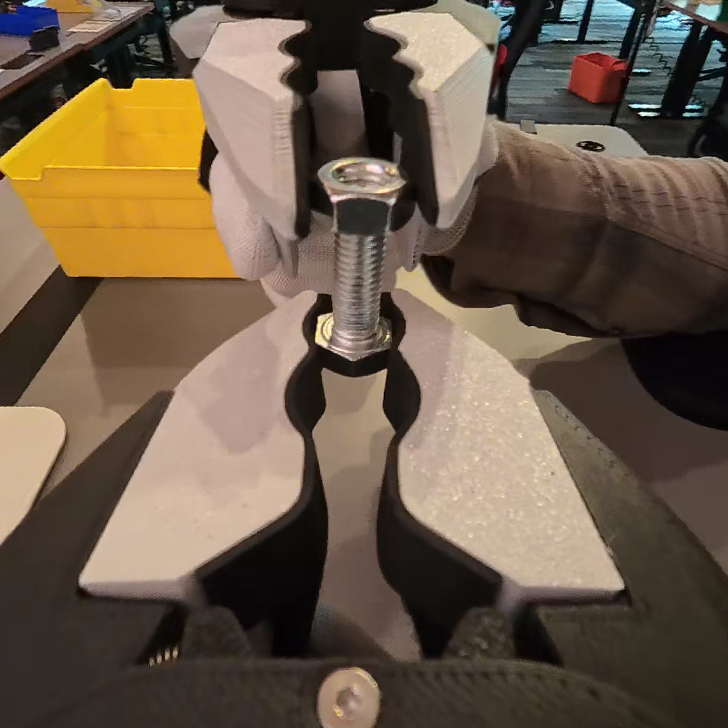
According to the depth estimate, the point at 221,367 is 9.9 cm from the camera.
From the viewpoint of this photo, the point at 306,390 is 10.2 cm away.
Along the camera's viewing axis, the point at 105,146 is 50.1 cm out.
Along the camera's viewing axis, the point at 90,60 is 284.3 cm out.
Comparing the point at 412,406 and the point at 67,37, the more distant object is the point at 67,37.
